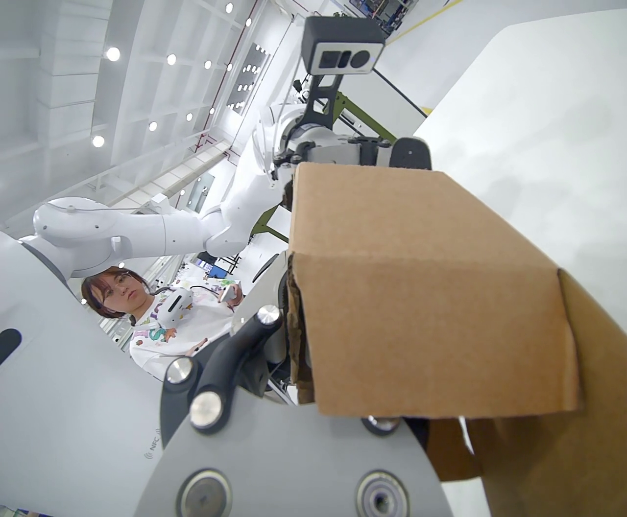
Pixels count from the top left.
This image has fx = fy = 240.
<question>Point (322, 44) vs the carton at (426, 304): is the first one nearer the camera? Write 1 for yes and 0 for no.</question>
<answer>0</answer>
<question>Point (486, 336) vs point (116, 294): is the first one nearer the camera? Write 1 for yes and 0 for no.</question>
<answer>1</answer>
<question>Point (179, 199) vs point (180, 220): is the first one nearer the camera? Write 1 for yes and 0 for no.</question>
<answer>0</answer>
